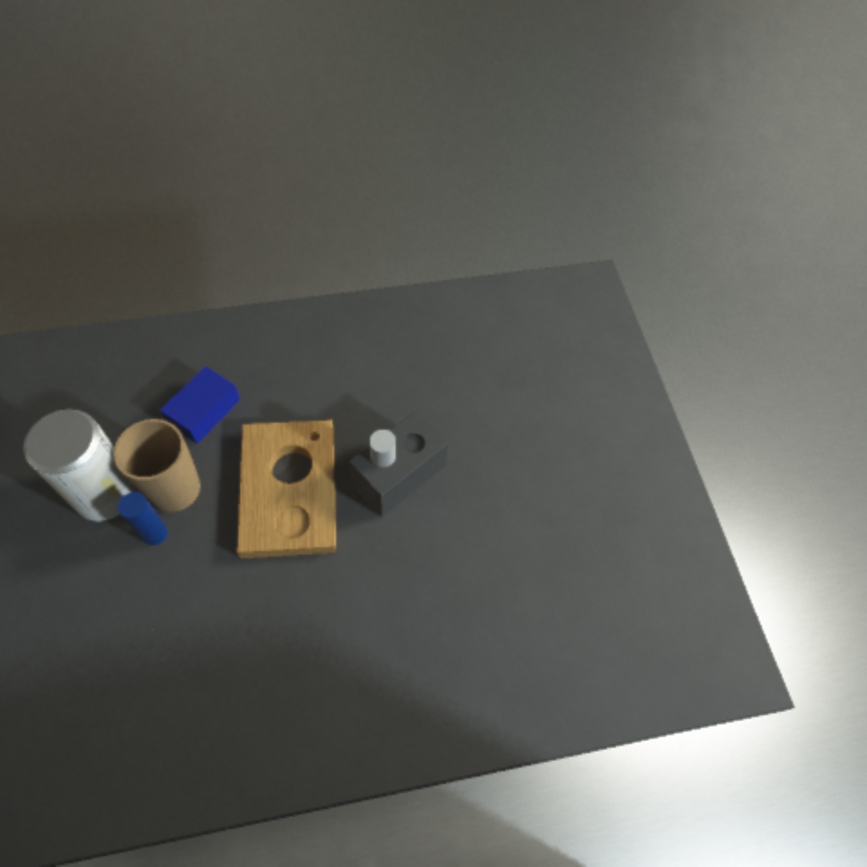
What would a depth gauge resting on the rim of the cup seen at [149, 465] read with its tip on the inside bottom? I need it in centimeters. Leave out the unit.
8.4
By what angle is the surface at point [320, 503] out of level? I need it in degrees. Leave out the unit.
0
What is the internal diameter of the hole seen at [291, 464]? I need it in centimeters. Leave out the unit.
4.6
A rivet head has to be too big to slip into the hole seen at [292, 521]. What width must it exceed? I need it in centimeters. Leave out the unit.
3.6
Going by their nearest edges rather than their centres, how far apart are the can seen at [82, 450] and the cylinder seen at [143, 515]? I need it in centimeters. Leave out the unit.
2.7
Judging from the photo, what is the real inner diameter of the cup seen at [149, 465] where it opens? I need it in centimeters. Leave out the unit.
5.9
